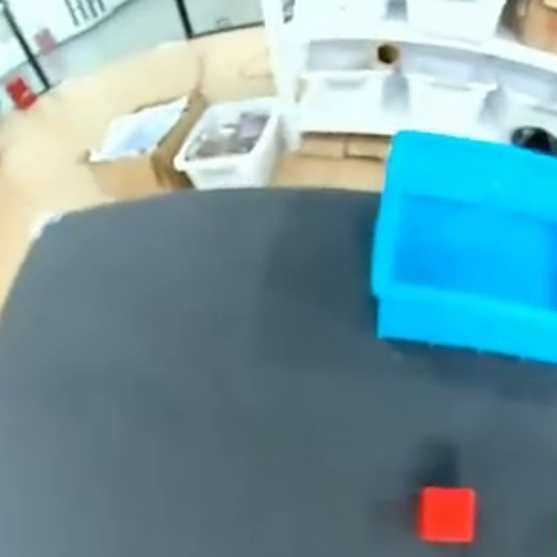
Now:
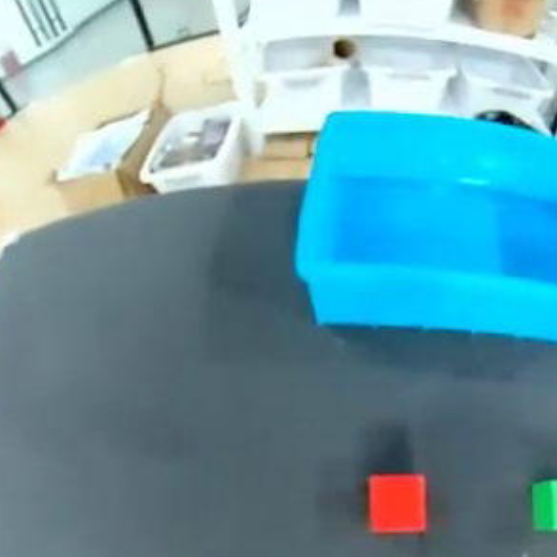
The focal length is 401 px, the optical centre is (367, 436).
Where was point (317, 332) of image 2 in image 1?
[373, 344]
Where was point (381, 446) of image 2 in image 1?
[431, 459]
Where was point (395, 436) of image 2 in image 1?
[444, 451]
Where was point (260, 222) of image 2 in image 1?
[316, 230]
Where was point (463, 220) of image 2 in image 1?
[515, 247]
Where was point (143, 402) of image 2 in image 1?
[196, 398]
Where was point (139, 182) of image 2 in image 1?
[173, 170]
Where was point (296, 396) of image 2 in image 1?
[353, 406]
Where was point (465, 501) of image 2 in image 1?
[504, 516]
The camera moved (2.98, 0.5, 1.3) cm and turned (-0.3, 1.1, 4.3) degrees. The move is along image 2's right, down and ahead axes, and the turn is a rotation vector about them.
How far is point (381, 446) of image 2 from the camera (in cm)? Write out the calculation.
Match in image 1: (431, 459)
Lens distortion: small
Corrected for the turn = (431, 459) rotated by (0.3, -1.1, -4.3) degrees = (425, 452)
Shift in x = 425 - 381 = 44 px
Pixels from centre = 425 - 367 = 58 px
Depth = (focal length * move right - pixels from centre * move ahead) / shift = (401 * 2.98 - 58 * 1.3) / 44 = (1194.98 - 75.4) / 44 = 1119.58 / 44 = 25.4 cm
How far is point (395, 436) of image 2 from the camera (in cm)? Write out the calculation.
Match in image 1: (444, 451)
Lens distortion: small
Corrected for the turn = (444, 451) rotated by (0.3, -1.1, -4.3) degrees = (437, 443)
Shift in x = 437 - 395 = 42 px
Pixels from centre = 437 - 367 = 70 px
Depth = (focal length * move right - pixels from centre * move ahead) / shift = (401 * 2.98 - 70 * 1.3) / 42 = (1194.98 - 91) / 42 = 1103.98 / 42 = 26.3 cm
